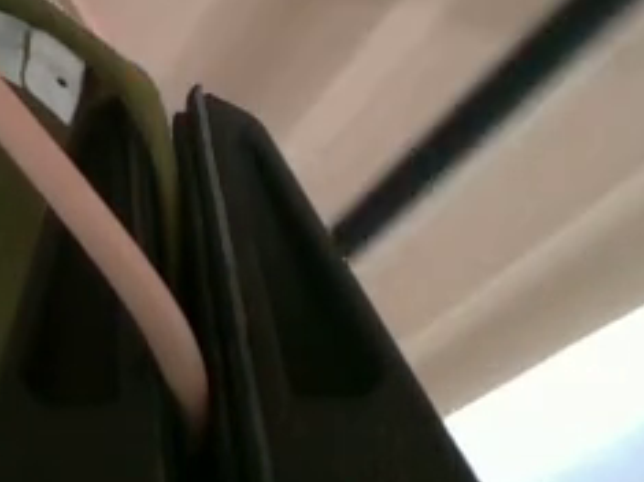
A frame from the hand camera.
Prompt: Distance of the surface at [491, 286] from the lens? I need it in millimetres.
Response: 1108 millimetres

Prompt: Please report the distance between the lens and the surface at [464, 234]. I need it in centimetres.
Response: 100.6 centimetres

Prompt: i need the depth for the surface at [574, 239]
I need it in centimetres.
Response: 103.0 centimetres

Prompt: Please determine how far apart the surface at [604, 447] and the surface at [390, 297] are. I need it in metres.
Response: 0.286 metres

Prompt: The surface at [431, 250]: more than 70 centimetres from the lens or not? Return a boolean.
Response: true

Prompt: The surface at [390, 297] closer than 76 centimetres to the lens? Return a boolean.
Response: false

